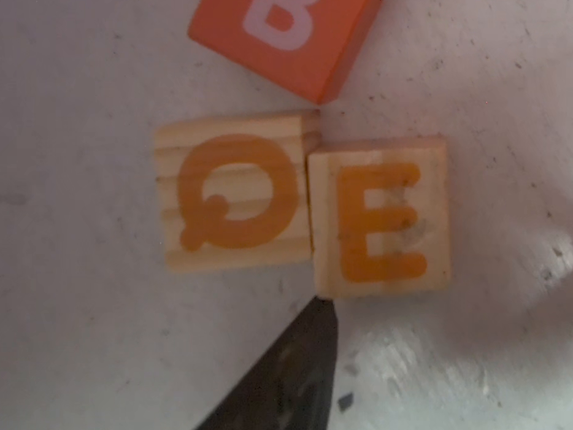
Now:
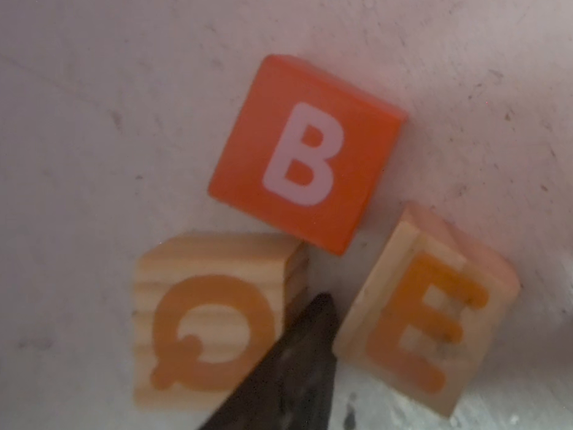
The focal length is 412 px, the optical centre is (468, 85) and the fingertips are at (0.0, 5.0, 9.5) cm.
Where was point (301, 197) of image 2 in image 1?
[281, 42]
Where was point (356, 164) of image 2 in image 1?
[335, 13]
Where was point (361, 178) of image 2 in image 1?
[340, 27]
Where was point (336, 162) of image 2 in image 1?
[316, 9]
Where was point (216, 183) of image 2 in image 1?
[196, 26]
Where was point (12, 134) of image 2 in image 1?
out of view
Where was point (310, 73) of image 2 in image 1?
out of view
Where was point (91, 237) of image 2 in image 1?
[69, 95]
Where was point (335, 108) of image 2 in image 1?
out of view
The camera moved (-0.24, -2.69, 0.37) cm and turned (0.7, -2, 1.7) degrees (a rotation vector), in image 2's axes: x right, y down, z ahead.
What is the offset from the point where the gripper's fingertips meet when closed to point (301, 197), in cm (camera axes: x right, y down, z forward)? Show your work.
In image 1: (281, 42)
Lens distortion: small
Without the rotation = (281, 42) rotated by (-0.7, 2, -1.7) degrees = (297, 53)
Disparity in y = 53 - 197 = -144 px
Pixels from centre = 53 - 85 = -32 px
Depth = (focal length * move down - pixels from centre * move ahead) / disparity = (412 * (-2.69) - (-32) * 0.37) / (-144) = (-1108.28 - (-11.84)) / (-144) = -1096.44 / (-144) = 7.6 cm
Right of the camera ~ -3.1 cm
Down from the camera ~ 1.9 cm
Offset = (right, down, depth) - fingertips = (-3.1, 1.9, 7.6) - (0.0, 5.0, 9.5) = (-3.1, -3.1, -1.9) cm
Between the fingers? no
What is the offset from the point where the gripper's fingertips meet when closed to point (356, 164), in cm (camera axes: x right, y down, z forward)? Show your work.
In image 1: (335, 13)
Lens distortion: small
Without the rotation = (335, 13) rotated by (-0.7, 2, -1.7) degrees = (349, 23)
Disparity in y = 23 - 164 = -141 px
Pixels from centre = 23 - 85 = -62 px
Depth = (focal length * move down - pixels from centre * move ahead) / disparity = (412 * (-2.69) - (-62) * 0.37) / (-141) = (-1108.28 - (-22.94)) / (-141) = -1085.34 / (-141) = 7.7 cm
Right of the camera = (x - centre x) * depth / focal length = (356 - 468) * 7.7 / 412 = -2.1 cm
Down from the camera = (y - centre y) * depth / focal length = (164 - 85) * 7.7 / 412 = 1.5 cm
Offset = (right, down, depth) - fingertips = (-2.1, 1.5, 7.7) - (0.0, 5.0, 9.5) = (-2.1, -3.5, -1.8) cm
Between the fingers? no
